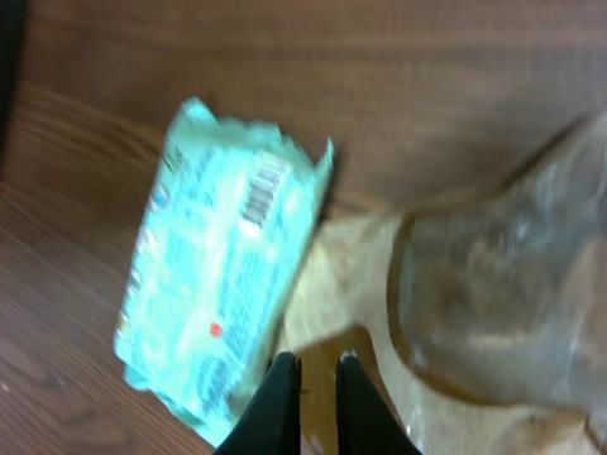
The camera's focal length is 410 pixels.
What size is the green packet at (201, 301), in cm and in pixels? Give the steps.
Actual span ≈ 12.5 cm
Endpoints: (168, 405), (259, 123)
Span in the image = √((259 - 168)² + (405 - 123)²) = 296 px
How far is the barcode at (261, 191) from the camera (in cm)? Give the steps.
Actual span ≈ 2.5 cm
Endpoints: (249, 221), (276, 158)
Span in the image = √((276 - 249)² + (221 - 158)²) = 69 px
Depth = focal length × actual span / span in the image = 410 × 2.5 / 69 = 14.9 cm
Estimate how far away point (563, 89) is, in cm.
13.0
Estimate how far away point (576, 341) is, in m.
0.11
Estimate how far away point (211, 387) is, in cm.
16.2
